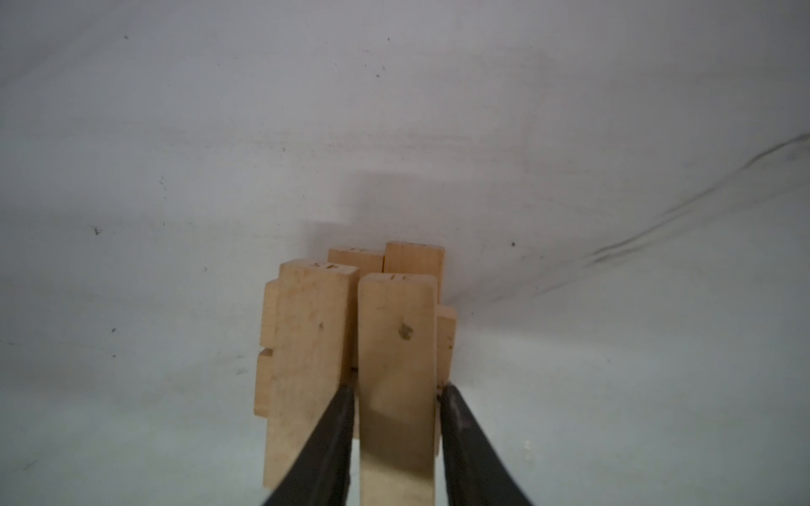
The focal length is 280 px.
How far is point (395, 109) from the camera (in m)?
0.13
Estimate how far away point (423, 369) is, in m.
0.09
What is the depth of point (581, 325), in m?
0.12
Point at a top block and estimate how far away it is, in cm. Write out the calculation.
Pixel: (396, 332)
Endpoints: (358, 389), (435, 389)
Span in the image = 435 - 358 = 77 px
Physical span ≈ 2.4 cm
Distance from the camera = focal length × physical span / span in the image = 280 × 2.4 / 77 = 8.7 cm
